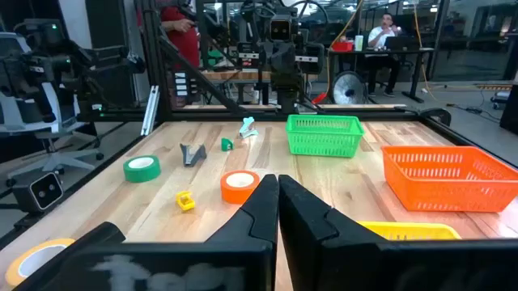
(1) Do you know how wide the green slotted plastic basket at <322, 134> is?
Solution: 0.139 metres.
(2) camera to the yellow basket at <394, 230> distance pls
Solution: 0.255 metres.
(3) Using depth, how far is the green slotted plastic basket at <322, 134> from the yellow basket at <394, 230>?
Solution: 0.274 metres.
